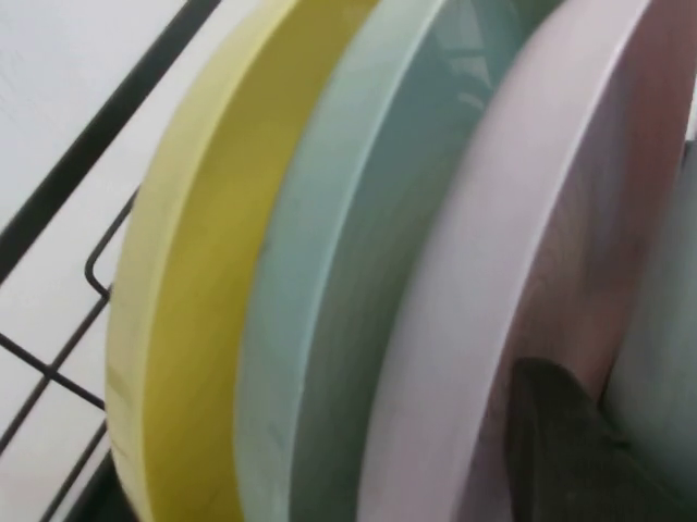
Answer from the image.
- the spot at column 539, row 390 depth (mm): 99
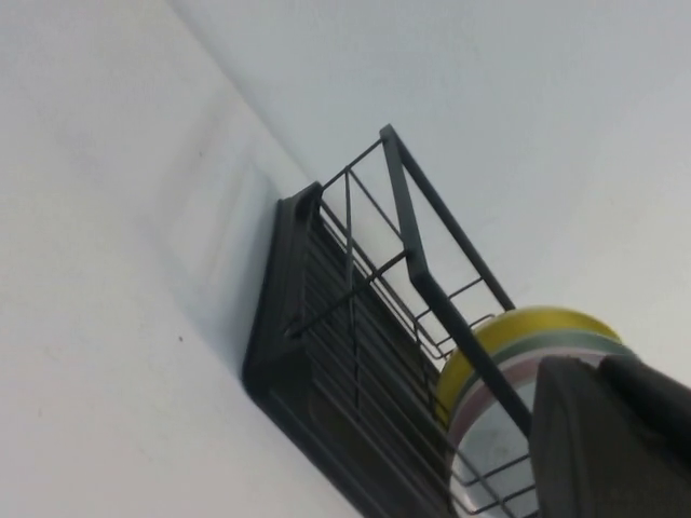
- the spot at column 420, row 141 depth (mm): 768
